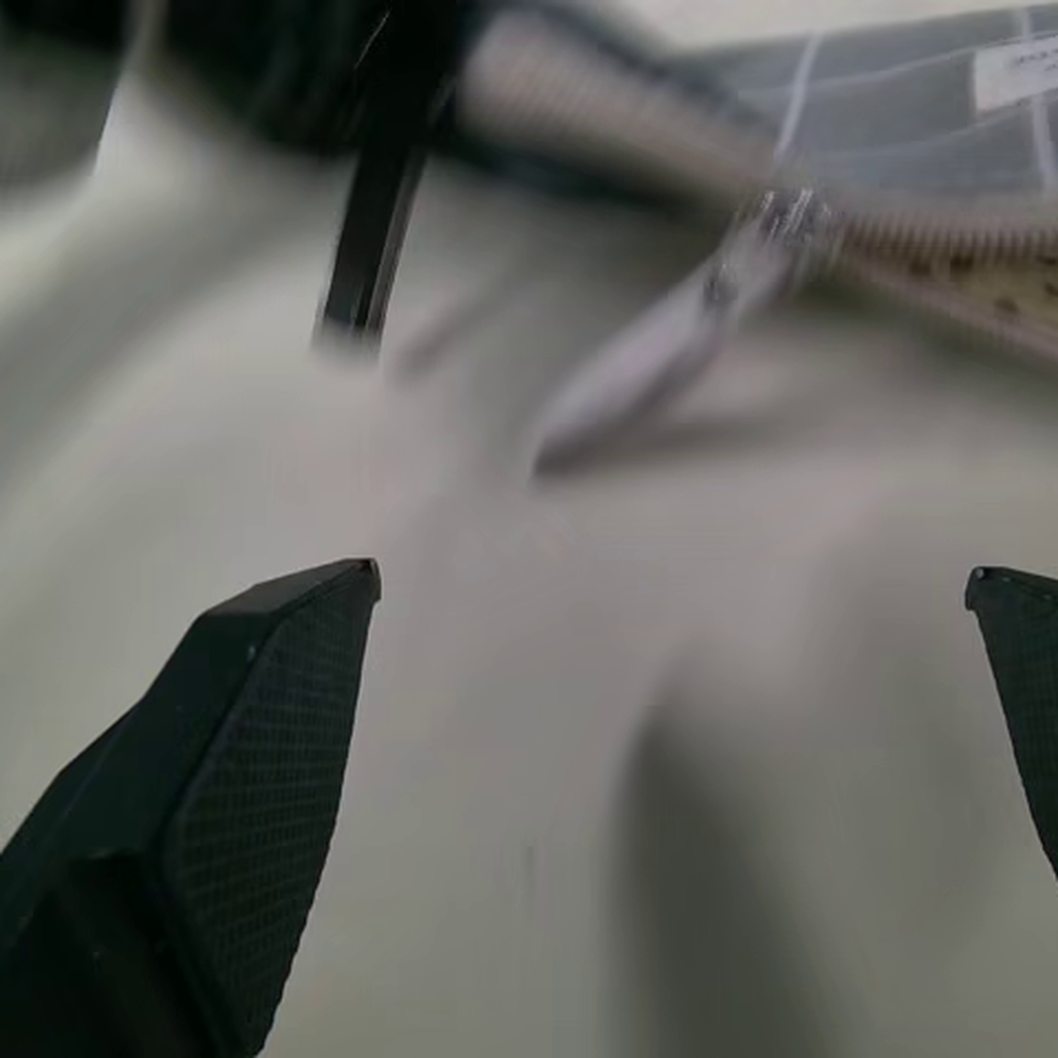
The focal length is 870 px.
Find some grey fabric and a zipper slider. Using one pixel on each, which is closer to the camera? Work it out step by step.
Grey fabric: pixel (893, 78), depth ≈ 15.9 cm
Zipper slider: pixel (785, 236), depth ≈ 13.3 cm
Depths: 13.3 < 15.9
Answer: zipper slider
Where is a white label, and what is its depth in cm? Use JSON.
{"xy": [1017, 71], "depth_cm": 15.0}
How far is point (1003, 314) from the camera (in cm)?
14.9
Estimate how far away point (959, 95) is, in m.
0.151
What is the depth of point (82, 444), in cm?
21.4
